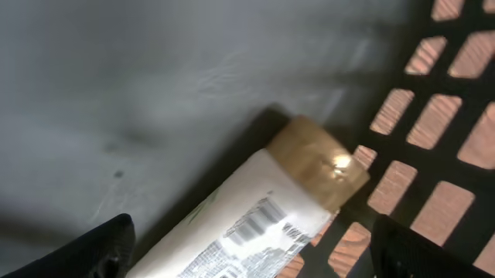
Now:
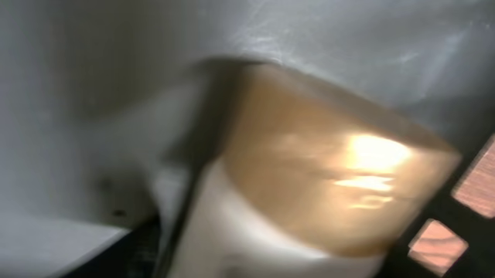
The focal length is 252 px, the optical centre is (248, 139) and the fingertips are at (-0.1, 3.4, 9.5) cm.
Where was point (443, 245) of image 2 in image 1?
[353, 247]
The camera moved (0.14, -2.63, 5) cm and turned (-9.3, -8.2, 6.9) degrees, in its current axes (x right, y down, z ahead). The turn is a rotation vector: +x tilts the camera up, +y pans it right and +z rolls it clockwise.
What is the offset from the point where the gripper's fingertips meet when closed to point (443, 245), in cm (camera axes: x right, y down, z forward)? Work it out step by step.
Match in image 1: (353, 247)
Lens distortion: small
Corrected for the turn = (353, 247) rotated by (9.3, 8.2, -6.9) degrees = (402, 192)
Shift in y = 192 - 245 = -53 px
Pixels from centre = 192 - 139 = 53 px
Depth = (focal length * move down - pixels from centre * move ahead) / shift = (252 * (-2.63) - 53 * 5) / (-53) = (-662.76 - 265) / (-53) = -927.76 / (-53) = 17.5 cm
Right of the camera ~ 13.7 cm
Down from the camera ~ 7.4 cm
Offset = (right, down, depth) - fingertips = (13.7, 7.4, 17.5) - (-0.1, 3.4, 9.5) = (13.8, 4.0, 8.0) cm
Between the fingers? no
